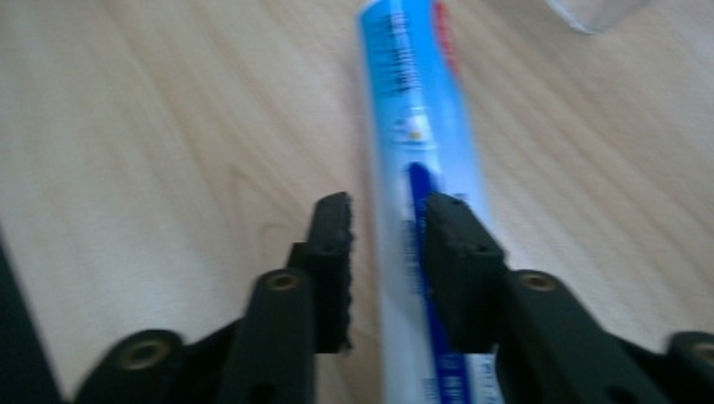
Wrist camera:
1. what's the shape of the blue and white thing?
long and narrow
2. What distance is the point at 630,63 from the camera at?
Roughly 15.7cm
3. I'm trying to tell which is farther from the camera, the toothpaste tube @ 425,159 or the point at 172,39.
The point at 172,39
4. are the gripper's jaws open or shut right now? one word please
open
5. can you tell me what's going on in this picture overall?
a black gripper is reaching over a light wood-grain surface towards a blue and white item with printing on it. part of something clear shows at the top right, and the picture is a bit blurry.
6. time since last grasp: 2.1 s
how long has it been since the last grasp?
2.1 s
